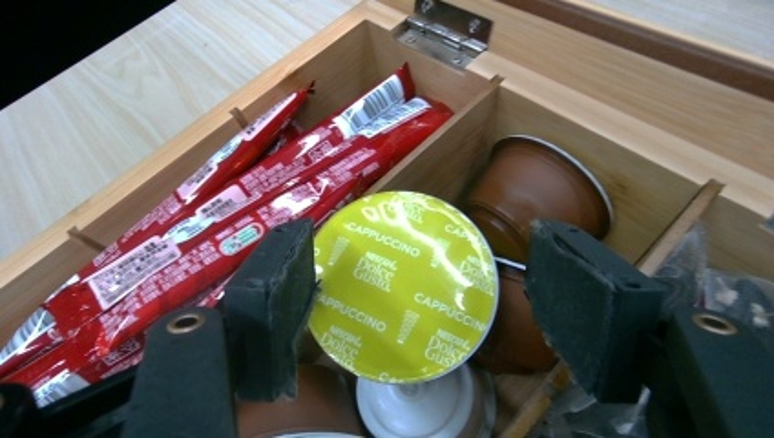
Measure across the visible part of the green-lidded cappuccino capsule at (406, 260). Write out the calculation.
True span ≈ 5.2 cm
Edges: (398, 381), (411, 192)
Span in pixels = √((411 - 398)² + (381 - 192)²) = 189 px
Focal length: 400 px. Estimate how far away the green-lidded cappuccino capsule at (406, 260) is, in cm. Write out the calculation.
Distance from the camera = focal length · true span / span in pixels = 400 · 5.2 / 189 = 11.0 cm
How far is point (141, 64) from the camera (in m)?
0.32
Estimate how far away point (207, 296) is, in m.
0.11
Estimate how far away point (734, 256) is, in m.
0.10
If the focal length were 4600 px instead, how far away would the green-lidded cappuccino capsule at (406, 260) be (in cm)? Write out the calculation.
Distance from the camera = focal length · true span / span in pixels = 4600 · 5.2 / 189 = 126.6 cm
